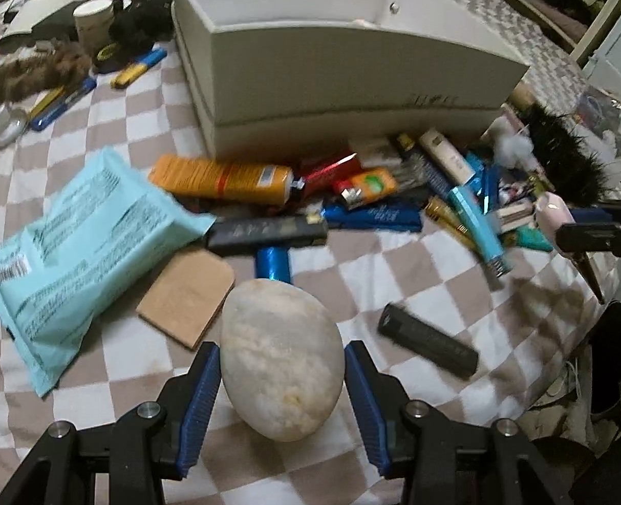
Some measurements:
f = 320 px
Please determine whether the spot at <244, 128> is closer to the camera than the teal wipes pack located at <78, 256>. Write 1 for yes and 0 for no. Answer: 0
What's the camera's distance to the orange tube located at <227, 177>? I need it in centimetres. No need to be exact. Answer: 20 cm
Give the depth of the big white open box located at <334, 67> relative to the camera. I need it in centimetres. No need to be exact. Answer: 17 cm
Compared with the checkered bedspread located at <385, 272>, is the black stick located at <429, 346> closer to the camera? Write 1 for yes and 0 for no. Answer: 1
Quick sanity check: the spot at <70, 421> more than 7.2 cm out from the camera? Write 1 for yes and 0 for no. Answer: 1
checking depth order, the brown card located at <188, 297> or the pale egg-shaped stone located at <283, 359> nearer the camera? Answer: the pale egg-shaped stone
